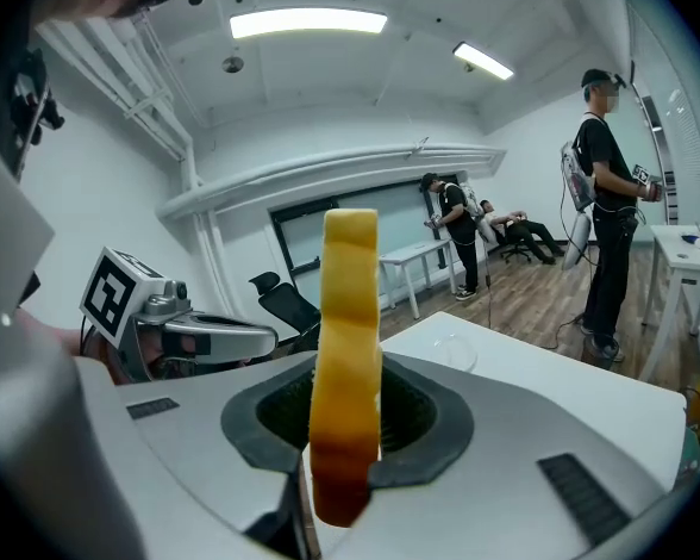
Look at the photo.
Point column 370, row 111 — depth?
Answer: Its depth is about 2.04 m.
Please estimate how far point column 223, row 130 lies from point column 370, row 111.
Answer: Estimated: 2.09 m.
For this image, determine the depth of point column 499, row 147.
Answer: Approximately 2.44 m.
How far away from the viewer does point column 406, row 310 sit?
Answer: I'd say 2.32 m.
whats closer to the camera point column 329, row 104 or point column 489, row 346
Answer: Point column 489, row 346, by the look of it.
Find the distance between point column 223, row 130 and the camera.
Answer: The camera is 1.57 m from point column 223, row 130.
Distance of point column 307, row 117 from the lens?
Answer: 1.84 m, roughly.
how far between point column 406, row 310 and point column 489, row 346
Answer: My estimate is 1.95 m.
